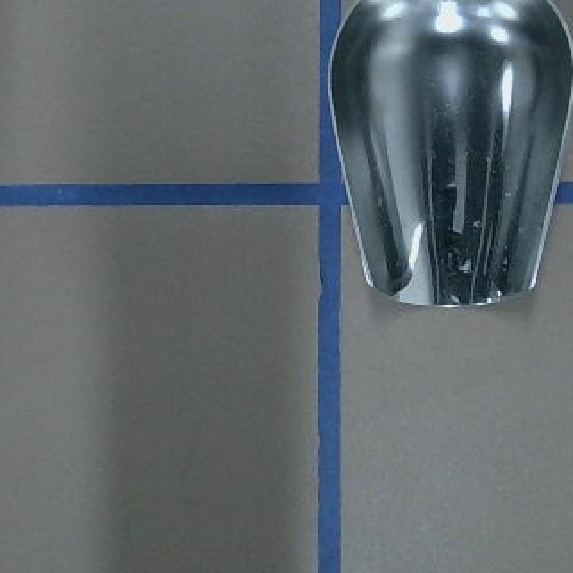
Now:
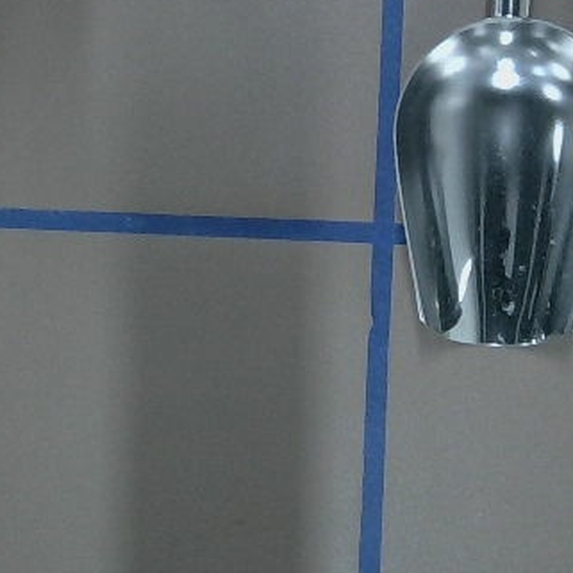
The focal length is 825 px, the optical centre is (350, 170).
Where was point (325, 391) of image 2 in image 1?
[276, 363]
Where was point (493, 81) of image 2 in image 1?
[435, 25]
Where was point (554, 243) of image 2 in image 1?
[507, 196]
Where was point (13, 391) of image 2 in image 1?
out of view
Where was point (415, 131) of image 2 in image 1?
[353, 82]
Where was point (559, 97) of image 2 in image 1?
[507, 38]
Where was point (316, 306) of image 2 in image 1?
[263, 274]
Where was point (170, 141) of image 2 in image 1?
[101, 107]
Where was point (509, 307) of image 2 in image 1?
[465, 266]
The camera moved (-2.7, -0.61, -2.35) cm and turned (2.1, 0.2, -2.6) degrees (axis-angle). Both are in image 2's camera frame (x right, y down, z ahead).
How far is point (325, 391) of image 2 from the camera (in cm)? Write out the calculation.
In image 1: (276, 363)
Lens distortion: small
Corrected for the turn = (276, 363) rotated by (-2.1, -0.2, 2.6) degrees = (263, 392)
Shift in x = 263 − 325 = -62 px
Pixels from centre = 263 − 350 = -87 px
Depth = (focal length × move right − pixels from centre × move ahead) / shift = (825 × (-2.7) − (-87) × (-2.35)) / (-62) = (-2227.5 − 204.45) / (-62) = -2431.95 / (-62) = 39.2 cm
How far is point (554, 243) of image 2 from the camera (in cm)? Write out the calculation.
In image 1: (507, 196)
Lens distortion: small
Corrected for the turn = (507, 196) rotated by (-2.1, -0.2, 2.6) degrees = (502, 233)
Shift in x = 502 − 554 = -52 px
Pixels from centre = 502 − 350 = 152 px
Depth = (focal length × move right − pixels from centre × move ahead) / shift = (825 × (-2.7) − 152 × (-2.35)) / (-52) = (-2227.5 − (-357.2)) / (-52) = -1870.3 / (-52) = 36.0 cm
